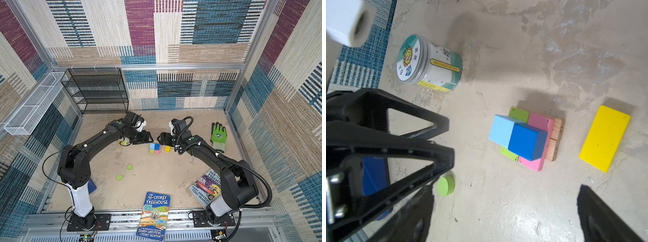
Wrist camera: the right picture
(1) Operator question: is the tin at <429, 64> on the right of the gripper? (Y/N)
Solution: N
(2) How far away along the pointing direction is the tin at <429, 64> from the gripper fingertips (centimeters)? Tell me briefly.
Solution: 22.5 centimetres more.
